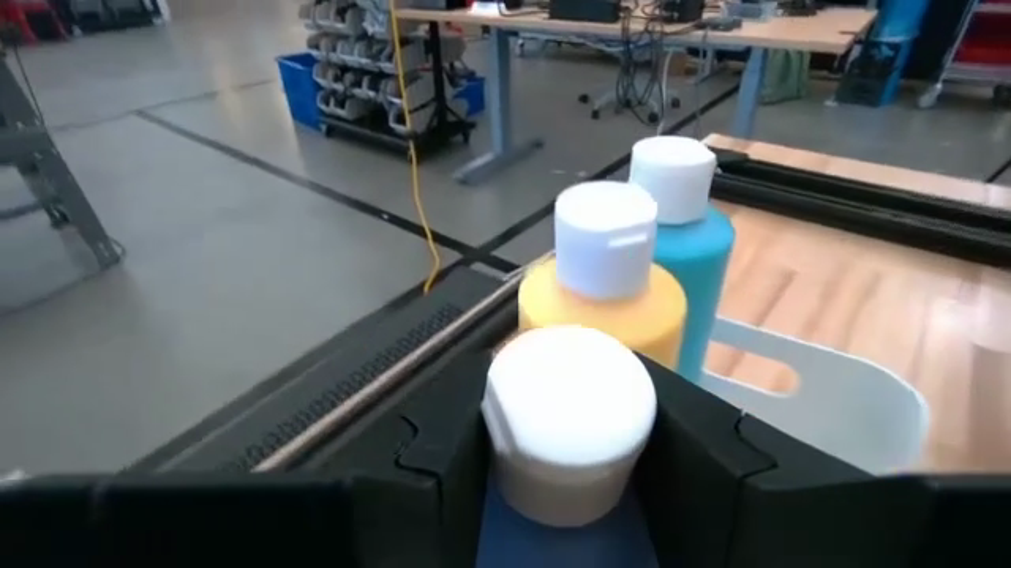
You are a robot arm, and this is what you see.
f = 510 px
The white cap at 571,395 less wide than 2 inches?
Yes.
Okay, the yellow bottle at 597,289 versus the blue bottle at 672,158: which one's closer to the camera?
The yellow bottle.
